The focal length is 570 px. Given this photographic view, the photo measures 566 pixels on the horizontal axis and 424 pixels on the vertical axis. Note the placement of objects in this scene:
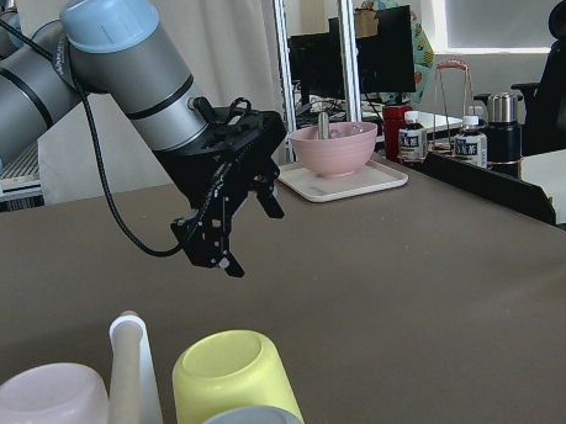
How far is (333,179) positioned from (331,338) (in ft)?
2.106

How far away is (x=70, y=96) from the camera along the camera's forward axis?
55.2 centimetres

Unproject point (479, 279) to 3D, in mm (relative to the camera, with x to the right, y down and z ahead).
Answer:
(242, 83, 715)

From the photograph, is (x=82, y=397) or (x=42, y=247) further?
(x=42, y=247)

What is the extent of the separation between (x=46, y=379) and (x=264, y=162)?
318 millimetres

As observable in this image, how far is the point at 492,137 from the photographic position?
1160 mm

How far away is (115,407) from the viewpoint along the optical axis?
0.251 meters

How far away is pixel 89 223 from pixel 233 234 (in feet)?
1.126

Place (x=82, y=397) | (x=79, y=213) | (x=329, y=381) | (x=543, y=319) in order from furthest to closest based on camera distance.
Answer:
(x=79, y=213), (x=543, y=319), (x=329, y=381), (x=82, y=397)

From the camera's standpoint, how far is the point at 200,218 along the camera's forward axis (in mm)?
544

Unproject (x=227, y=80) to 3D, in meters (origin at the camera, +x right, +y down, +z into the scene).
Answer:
(-0.190, -0.449, 1.924)

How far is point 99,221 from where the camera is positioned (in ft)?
3.758

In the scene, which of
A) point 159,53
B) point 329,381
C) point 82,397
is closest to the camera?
point 82,397

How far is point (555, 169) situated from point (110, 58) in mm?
1242

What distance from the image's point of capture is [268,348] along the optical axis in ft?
0.992

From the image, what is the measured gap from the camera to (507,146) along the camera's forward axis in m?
1.159

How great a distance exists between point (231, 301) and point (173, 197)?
1.824 ft

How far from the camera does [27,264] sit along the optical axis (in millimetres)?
950

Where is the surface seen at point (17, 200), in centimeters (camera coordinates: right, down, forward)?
(-91.1, -4.0, 194.7)

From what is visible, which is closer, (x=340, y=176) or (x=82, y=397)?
(x=82, y=397)

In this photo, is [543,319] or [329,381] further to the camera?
[543,319]

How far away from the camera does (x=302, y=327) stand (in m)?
0.654

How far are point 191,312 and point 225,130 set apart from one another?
277 millimetres
